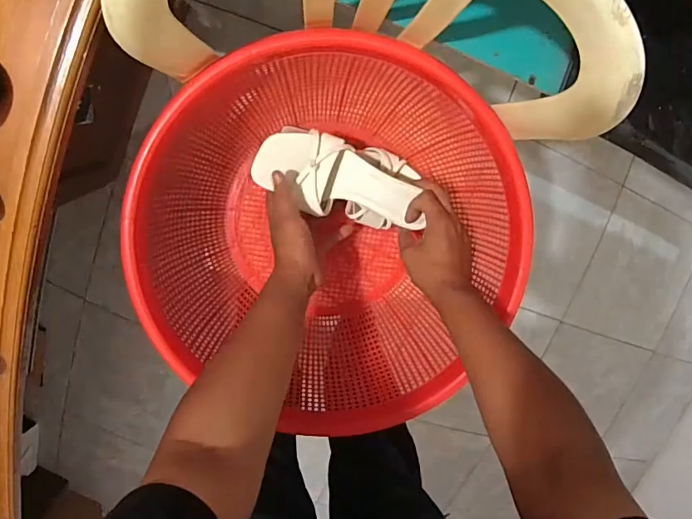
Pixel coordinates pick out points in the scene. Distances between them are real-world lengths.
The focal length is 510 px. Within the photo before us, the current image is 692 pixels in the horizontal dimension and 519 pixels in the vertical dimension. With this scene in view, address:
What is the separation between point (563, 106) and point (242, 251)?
48.6 cm

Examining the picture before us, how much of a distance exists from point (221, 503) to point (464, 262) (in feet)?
1.285

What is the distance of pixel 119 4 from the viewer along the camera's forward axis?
12.42 inches

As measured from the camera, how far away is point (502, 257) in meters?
0.605

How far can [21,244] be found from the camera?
0.409 meters

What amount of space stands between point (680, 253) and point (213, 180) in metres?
1.309

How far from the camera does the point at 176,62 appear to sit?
0.464m

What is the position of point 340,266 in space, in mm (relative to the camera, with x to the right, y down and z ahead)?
(-8, 11, 751)

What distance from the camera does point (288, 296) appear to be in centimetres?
54.8

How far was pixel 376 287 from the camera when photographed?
30.88 inches

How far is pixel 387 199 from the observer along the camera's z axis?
2.084 ft

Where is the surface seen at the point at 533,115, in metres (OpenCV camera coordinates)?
(0.186, -0.137, 0.465)

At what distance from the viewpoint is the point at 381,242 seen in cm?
76.3

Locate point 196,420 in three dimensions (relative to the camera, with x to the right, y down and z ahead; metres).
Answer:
(-0.123, 0.138, 0.404)

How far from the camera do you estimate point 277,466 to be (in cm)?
62.7
